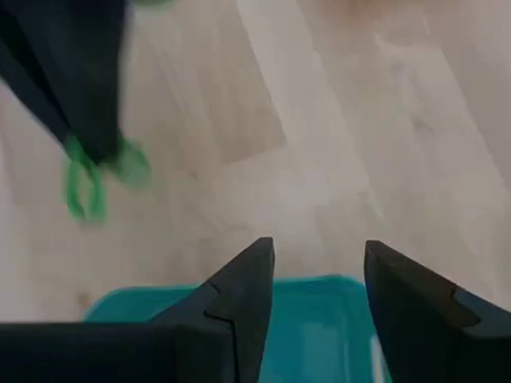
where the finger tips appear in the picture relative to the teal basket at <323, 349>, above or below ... above
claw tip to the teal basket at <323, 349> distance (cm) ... 14
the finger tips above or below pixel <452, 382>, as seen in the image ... above
